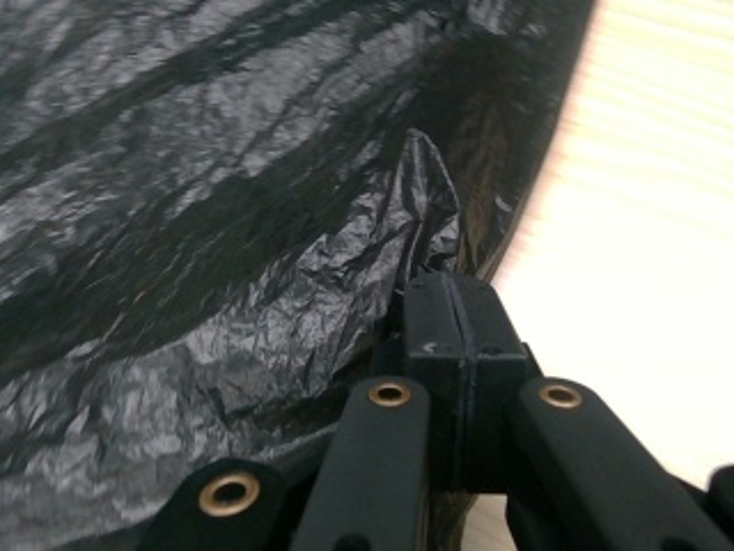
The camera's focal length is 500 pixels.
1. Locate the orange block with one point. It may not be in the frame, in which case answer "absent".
absent
2. Would the black plastic bag located at <196, 230> be more than 0.091 metres from the camera in this shot? Return a boolean. It may not be in the frame, in which case answer "absent".
True
